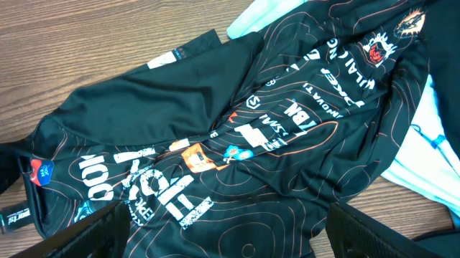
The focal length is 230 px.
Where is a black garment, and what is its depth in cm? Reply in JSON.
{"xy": [290, 132], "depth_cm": 27.9}
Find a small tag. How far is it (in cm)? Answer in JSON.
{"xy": [15, 214], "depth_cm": 29.8}
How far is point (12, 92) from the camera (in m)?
0.322
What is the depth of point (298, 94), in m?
0.278
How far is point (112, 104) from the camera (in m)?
0.308
